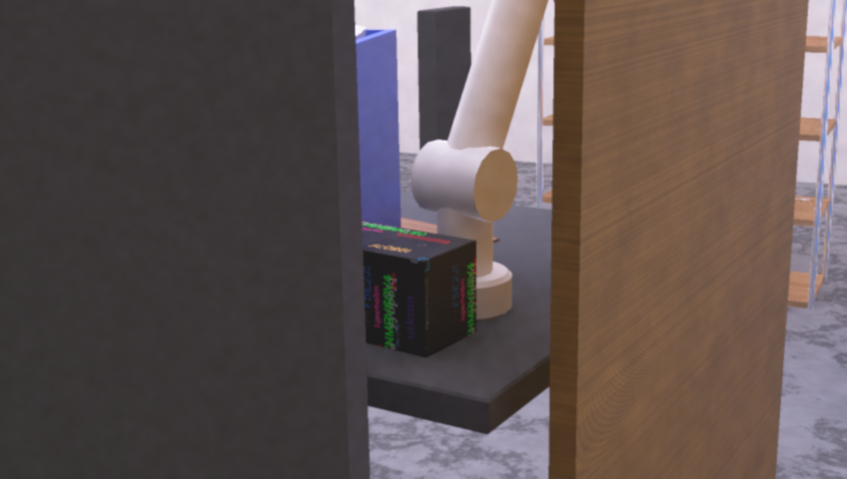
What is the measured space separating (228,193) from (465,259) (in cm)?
30.7

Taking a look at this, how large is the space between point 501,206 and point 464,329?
11.1cm

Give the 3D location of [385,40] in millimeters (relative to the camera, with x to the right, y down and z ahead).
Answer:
(-38, -196, 1116)

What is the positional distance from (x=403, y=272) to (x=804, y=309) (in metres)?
2.315

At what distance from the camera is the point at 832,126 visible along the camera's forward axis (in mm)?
2996

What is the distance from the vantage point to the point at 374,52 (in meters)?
1.078

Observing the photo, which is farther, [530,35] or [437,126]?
[437,126]

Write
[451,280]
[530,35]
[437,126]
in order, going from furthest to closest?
[437,126] → [530,35] → [451,280]

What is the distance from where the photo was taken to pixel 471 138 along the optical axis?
3.087 ft

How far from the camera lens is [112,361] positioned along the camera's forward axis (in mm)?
718

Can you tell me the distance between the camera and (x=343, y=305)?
608mm

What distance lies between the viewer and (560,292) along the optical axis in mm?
733

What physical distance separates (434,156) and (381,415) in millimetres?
1470

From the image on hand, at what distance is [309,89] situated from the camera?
58.7 centimetres

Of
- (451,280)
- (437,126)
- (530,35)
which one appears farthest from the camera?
(437,126)

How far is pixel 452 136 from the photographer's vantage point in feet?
3.124

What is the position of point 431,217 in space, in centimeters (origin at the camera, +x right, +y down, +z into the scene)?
(1.0, -2.6, 131.2)

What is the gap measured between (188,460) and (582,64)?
1.127ft

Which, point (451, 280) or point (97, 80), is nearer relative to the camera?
point (97, 80)

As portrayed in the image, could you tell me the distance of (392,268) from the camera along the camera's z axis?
87.6cm

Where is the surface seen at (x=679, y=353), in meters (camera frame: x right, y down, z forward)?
(0.208, 0.093, 0.921)

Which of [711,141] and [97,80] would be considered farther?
[711,141]

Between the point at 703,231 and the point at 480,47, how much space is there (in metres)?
0.242
